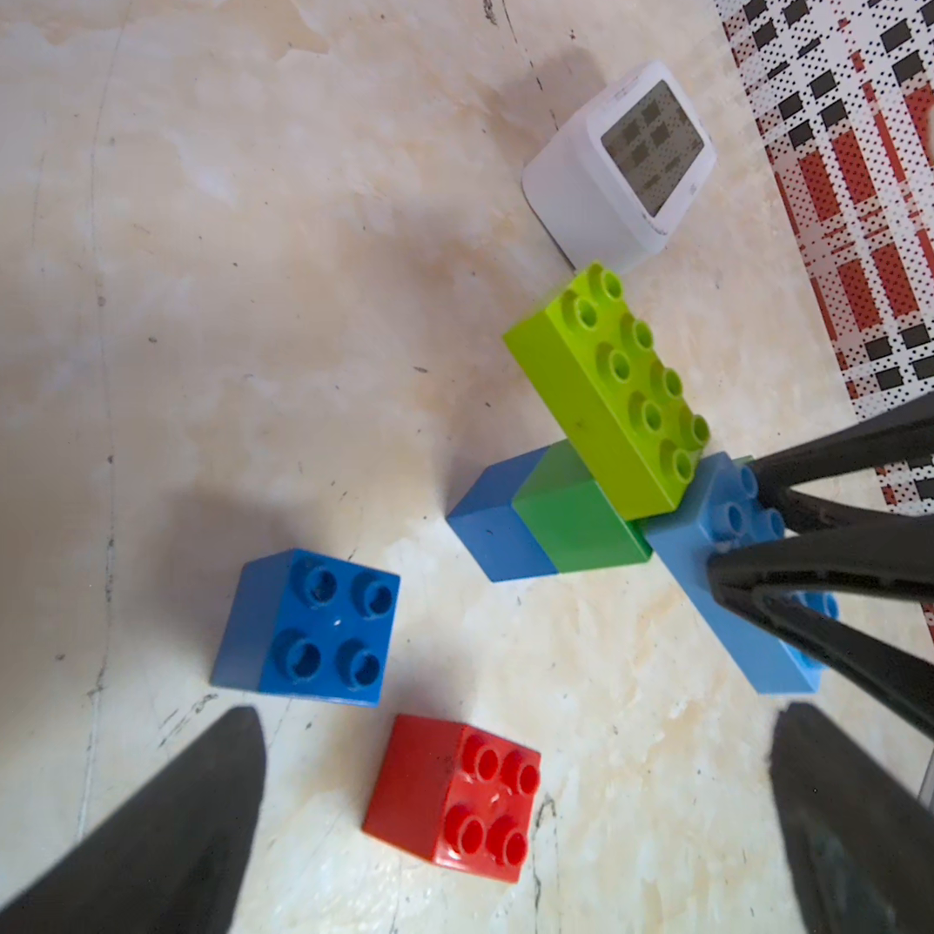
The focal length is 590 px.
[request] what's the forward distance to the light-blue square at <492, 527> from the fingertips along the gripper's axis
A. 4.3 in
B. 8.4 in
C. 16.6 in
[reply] A
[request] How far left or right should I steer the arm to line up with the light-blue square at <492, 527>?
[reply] 0.3 in to the left
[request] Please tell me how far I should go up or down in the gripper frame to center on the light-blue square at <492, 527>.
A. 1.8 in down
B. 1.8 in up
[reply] A
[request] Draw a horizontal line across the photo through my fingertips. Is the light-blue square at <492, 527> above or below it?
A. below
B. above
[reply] B
